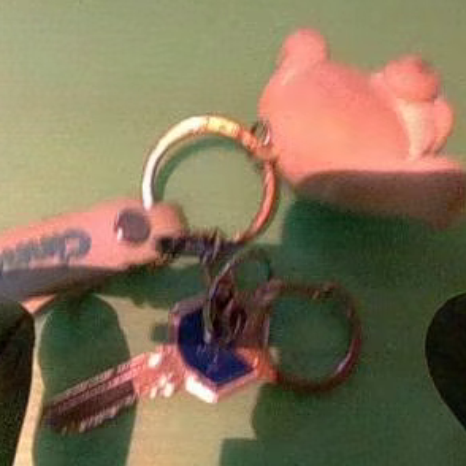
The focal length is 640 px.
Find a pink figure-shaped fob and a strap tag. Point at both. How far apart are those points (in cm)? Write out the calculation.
Pink figure-shaped fob: pixel (362, 129), depth ≈ 10.9 cm
Strap tag: pixel (11, 281), depth ≈ 11.1 cm
Gap in the image plane ≈ 6.6 cm
Depth gap = 11.1 - 10.9 = 0.2 cm
Straight-line distance = √(gap in the image plane² + depth gap²) = √(6.6² + 0.2²) = 6.6 cm
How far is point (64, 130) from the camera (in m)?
0.134
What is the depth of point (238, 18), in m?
0.139
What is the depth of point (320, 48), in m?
0.121
